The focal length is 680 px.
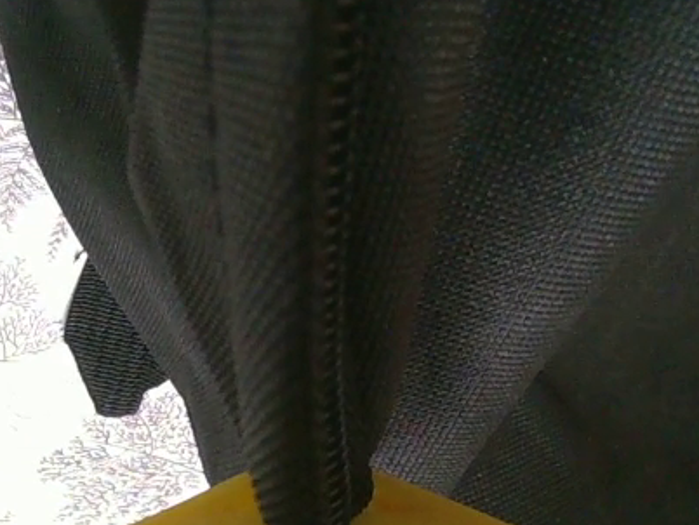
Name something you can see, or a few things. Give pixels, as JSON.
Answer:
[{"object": "loose black strap", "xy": [105, 348]}]

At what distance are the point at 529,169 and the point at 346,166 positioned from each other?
0.040 metres

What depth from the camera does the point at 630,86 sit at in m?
0.087

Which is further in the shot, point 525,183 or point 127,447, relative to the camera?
point 127,447

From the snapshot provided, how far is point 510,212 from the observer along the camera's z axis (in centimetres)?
9.3

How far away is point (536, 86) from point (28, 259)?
12.2 cm

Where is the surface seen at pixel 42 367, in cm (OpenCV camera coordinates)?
(-8.1, 2.8, 17.3)

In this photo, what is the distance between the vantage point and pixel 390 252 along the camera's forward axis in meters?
0.065

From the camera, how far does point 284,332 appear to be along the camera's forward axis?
0.199 feet

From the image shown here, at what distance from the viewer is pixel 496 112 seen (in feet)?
0.292

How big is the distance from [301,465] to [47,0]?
0.307 ft

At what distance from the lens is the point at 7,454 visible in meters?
0.182

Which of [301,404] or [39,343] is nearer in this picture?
[301,404]

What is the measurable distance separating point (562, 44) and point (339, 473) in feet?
0.191

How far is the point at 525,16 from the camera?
85 millimetres

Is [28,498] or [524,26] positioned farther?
[28,498]

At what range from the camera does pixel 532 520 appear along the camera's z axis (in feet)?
0.464

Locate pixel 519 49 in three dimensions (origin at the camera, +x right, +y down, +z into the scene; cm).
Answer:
(2.1, -2.7, 8.6)
